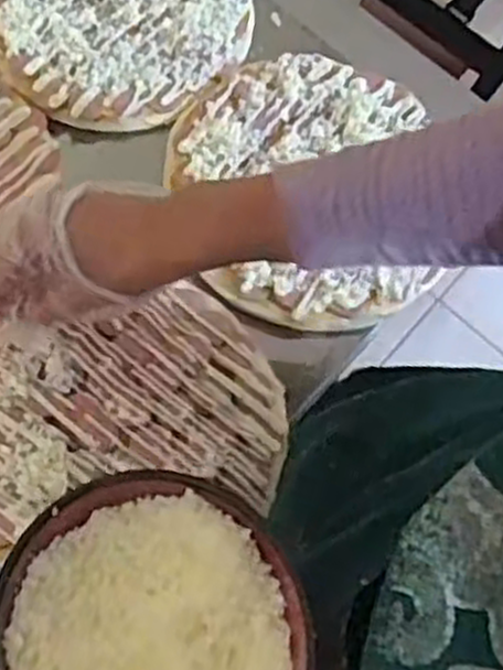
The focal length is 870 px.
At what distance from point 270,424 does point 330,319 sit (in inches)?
3.39

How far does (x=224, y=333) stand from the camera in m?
0.559

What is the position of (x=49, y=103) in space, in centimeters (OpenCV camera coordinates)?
(-14.1, -16.3, 58.2)

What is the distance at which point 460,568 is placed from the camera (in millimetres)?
352

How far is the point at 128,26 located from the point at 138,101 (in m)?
0.057

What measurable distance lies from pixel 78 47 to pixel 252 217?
0.262 meters

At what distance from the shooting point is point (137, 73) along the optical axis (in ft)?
1.976

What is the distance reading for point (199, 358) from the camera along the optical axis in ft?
1.782

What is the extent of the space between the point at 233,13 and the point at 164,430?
0.314m

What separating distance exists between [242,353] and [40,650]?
21.5 centimetres

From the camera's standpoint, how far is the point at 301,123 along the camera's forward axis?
0.612m

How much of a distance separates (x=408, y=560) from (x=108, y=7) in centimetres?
43.9

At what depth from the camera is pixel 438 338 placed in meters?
0.662

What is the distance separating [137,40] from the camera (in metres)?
0.603

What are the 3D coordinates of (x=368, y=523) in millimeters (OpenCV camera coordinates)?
(63, 103, 517)

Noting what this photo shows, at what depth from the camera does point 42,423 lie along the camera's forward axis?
0.507 m

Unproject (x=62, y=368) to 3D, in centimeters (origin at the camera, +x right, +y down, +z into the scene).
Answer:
(-11.5, 2.0, 52.1)

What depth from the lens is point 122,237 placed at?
1.365 ft
